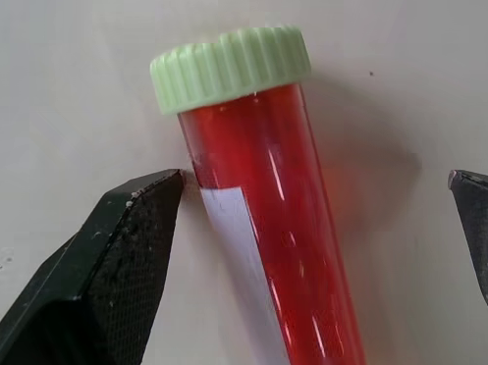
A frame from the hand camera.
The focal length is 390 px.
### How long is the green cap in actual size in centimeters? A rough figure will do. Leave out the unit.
3

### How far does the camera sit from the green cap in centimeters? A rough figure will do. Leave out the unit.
8

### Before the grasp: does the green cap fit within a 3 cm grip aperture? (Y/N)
Y

